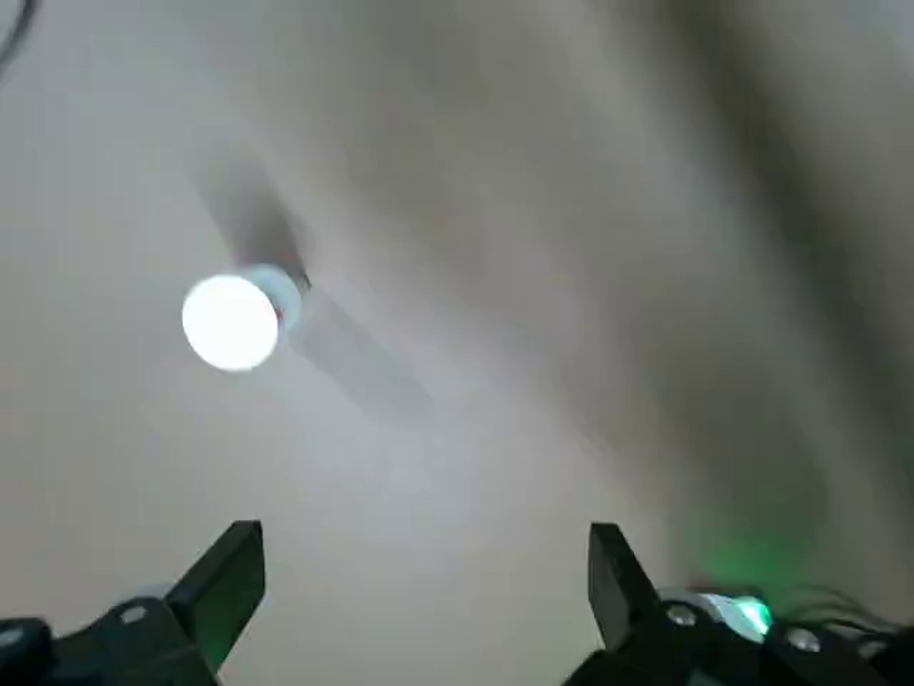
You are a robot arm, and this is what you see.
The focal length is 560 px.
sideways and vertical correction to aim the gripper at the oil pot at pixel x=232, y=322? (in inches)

Needs 6 in left and 2 in up to point at the oil pot at pixel x=232, y=322.

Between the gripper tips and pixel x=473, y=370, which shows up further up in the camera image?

Pixel x=473, y=370 is further up in the camera image.

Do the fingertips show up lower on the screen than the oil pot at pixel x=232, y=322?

Yes.

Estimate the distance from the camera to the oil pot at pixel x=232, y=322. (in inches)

The oil pot at pixel x=232, y=322 sits about 14 in away.

